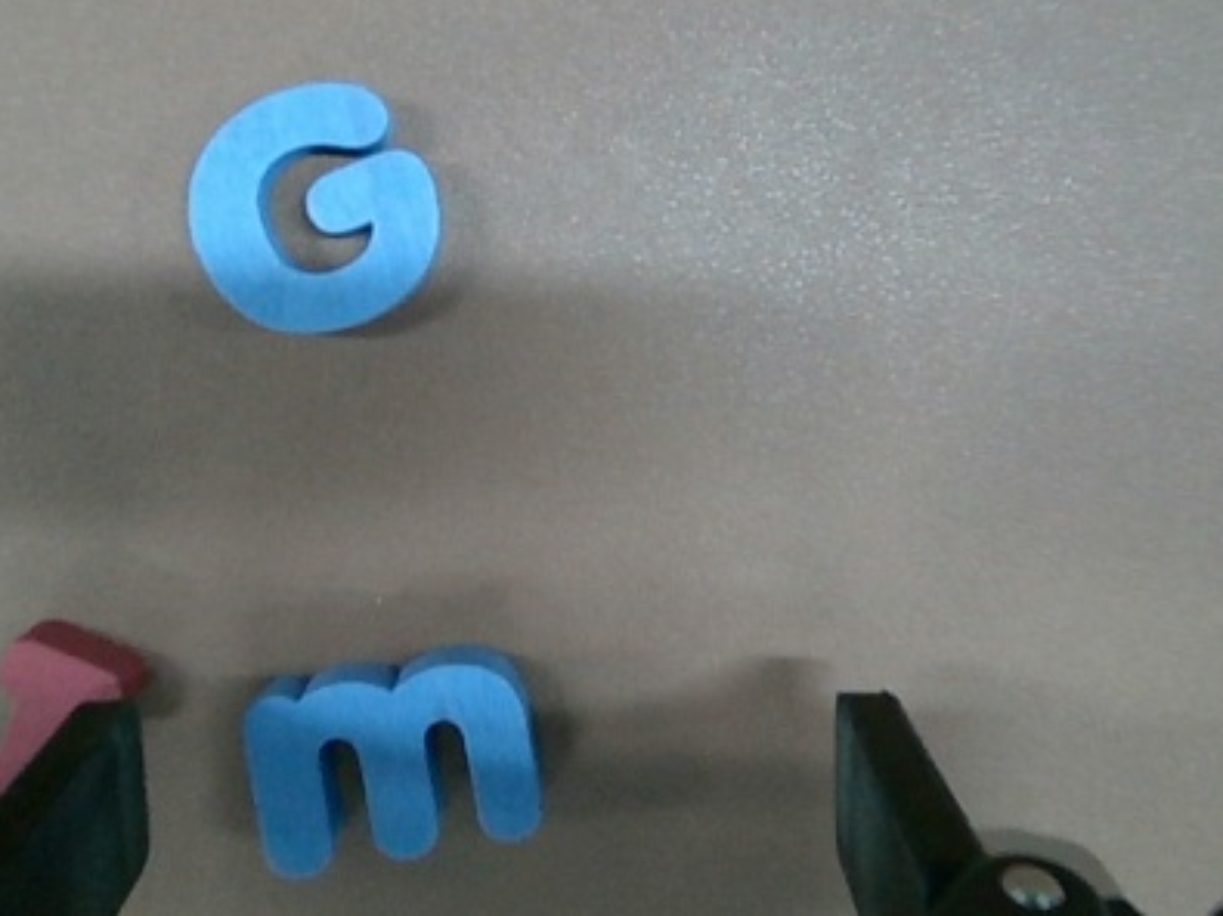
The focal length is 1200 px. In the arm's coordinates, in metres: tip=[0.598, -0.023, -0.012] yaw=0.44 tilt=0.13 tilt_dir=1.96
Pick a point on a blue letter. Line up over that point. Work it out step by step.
Blue letter: pixel (382, 199)
Spot straight below the gripper: (491, 719)
Gap right in the image ≈ -0.012 m
Gap up in the image ≈ 0.071 m
Image right, in the arm's axes = (cos(yaw), sin(yaw)) = (cos(0.44), sin(0.44)) = (0.905, 0.426)
Image up, in the arm's axes = (-sin(yaw), cos(yaw)) = (-0.426, 0.905)
Move = gap right * image right + gap up * image up = -0.012 * (0.905, 0.426) + 0.071 * (-0.426, 0.905) = (-0.041, 0.059) m
New position = tip + move = (0.598, -0.023) + (-0.041, 0.059) = (0.557, 0.036) m
Distance to move = sqrt((-0.041)^2 + 0.059^2) = 0.072 m
Lined up already (within 0.02 m)? 0.072 >= 0.02, so no
